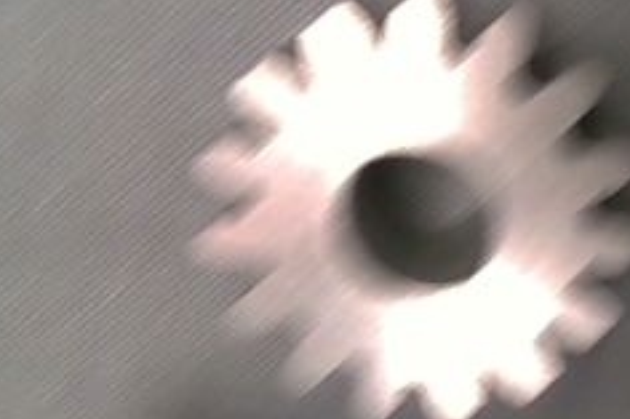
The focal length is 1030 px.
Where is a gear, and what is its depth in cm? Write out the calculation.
Pixel: (369, 100)
Endpoints: (294, 57), (562, 361)
Apparent size = sqrt((562 - 294)^2 + (361 - 57)^2) = 405 px
True size: about 4.8 cm
Distance from the camera = focal length * true size / apparent size = 1030 * 4.8 / 405 = 12.2 cm
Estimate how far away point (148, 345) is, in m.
0.131
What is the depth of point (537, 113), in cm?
11.3
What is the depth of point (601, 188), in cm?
11.6
